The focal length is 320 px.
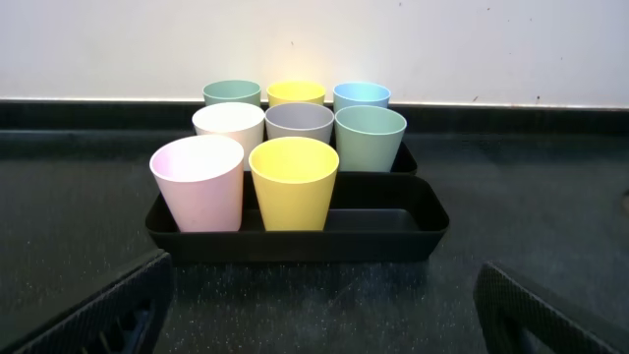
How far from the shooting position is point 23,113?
18.12 inches

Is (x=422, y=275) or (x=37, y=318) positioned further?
(x=422, y=275)

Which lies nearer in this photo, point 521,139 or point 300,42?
point 300,42

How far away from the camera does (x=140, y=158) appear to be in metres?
0.42

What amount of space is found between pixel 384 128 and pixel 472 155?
0.578 feet

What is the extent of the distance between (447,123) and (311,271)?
0.34 meters

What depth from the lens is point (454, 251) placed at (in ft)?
0.99

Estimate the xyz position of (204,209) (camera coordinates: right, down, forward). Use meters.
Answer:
(-0.083, 0.026, 0.259)

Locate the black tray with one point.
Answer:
[393,231]

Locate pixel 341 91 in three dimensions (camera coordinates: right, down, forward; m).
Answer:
(0.045, -0.113, 0.417)

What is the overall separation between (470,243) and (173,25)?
44.1 cm

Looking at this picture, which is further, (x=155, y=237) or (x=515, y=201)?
(x=515, y=201)

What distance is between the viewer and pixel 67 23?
1.346 ft

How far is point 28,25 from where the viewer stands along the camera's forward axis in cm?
41.0

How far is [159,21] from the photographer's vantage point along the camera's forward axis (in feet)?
1.36

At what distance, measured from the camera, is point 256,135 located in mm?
333

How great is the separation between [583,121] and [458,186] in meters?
0.29

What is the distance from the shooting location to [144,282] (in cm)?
9.1
